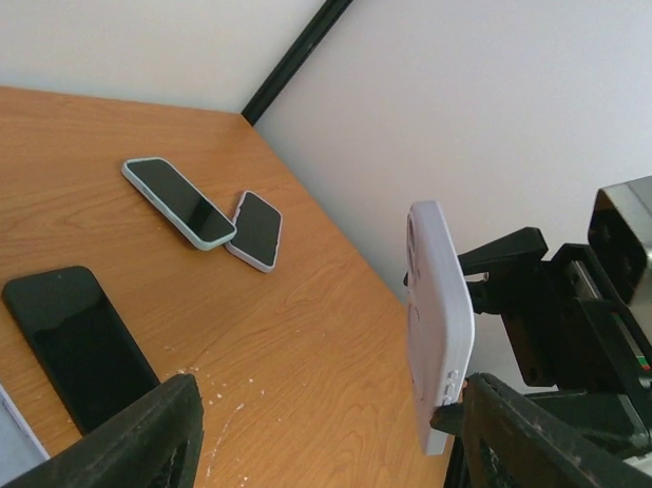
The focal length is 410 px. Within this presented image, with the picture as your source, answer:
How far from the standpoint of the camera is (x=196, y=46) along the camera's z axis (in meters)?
0.637

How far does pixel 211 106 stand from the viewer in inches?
31.29

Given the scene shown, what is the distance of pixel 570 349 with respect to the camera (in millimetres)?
213

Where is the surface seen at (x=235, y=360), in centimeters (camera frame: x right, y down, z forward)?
(-9.6, 12.5, 43.7)

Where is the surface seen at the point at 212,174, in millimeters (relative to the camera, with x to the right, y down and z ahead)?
(-175, -108, 639)

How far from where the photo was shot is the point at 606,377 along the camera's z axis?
18.6cm

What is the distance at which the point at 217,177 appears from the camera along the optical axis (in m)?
0.646

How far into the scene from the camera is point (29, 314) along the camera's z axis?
317 mm

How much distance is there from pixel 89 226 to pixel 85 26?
9.84 inches

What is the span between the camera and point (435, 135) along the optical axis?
0.768m

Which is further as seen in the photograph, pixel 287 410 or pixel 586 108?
pixel 586 108

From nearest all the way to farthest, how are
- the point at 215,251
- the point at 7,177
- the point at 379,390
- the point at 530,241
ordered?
the point at 530,241 → the point at 7,177 → the point at 215,251 → the point at 379,390

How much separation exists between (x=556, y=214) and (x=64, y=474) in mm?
792

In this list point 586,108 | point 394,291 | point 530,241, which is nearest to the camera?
point 530,241

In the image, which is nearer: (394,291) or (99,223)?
(99,223)

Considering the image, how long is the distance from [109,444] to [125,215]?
44.9 centimetres

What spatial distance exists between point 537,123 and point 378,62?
30.7 cm

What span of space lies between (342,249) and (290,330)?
279 mm

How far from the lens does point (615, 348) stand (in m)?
0.191

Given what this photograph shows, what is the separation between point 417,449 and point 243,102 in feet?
2.337

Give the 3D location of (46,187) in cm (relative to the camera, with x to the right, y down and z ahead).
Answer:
(-28.3, -5.8, 41.4)

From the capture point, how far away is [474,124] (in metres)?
0.736

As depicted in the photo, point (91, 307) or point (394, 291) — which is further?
point (394, 291)
